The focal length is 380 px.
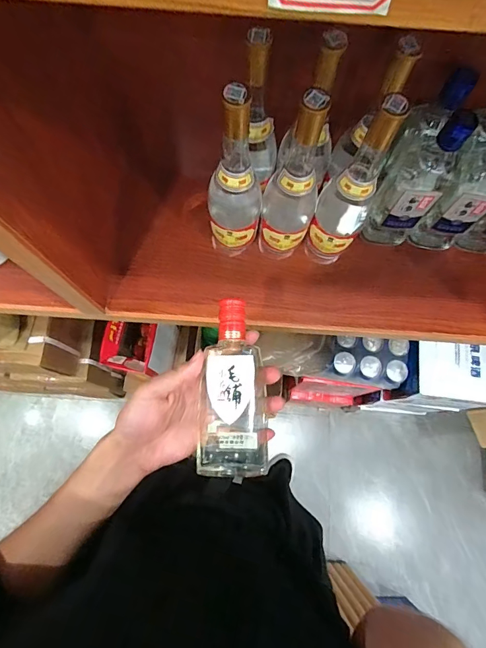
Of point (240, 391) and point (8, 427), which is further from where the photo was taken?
point (8, 427)

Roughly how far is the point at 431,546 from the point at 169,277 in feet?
4.914

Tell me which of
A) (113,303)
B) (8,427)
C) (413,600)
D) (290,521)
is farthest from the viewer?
(8,427)

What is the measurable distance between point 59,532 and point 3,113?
0.380 metres

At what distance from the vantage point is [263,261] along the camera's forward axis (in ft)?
1.988

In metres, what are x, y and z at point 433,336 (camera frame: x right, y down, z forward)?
(0.302, 0.020, 0.606)

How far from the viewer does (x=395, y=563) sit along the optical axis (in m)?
1.435

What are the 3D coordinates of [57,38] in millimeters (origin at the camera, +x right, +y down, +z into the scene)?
(-184, -283, 379)

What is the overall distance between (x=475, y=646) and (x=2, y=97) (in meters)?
2.029

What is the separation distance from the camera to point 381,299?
1.951 feet

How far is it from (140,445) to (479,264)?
585 millimetres

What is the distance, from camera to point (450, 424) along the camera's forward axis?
1.533 m

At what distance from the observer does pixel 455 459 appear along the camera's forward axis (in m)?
1.508

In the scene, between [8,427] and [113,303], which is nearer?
[113,303]

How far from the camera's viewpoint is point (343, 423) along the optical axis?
5.095ft

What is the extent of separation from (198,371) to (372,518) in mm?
1433

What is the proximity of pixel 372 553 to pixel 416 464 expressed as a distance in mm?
375

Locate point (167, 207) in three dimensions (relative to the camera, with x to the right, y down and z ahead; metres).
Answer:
(-0.121, -0.187, 0.613)

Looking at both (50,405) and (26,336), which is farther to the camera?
(50,405)

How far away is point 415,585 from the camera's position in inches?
55.55

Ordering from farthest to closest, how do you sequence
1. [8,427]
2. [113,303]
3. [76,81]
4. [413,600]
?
1. [8,427]
2. [413,600]
3. [113,303]
4. [76,81]

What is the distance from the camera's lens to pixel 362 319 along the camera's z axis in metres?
0.591

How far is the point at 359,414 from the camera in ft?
5.125
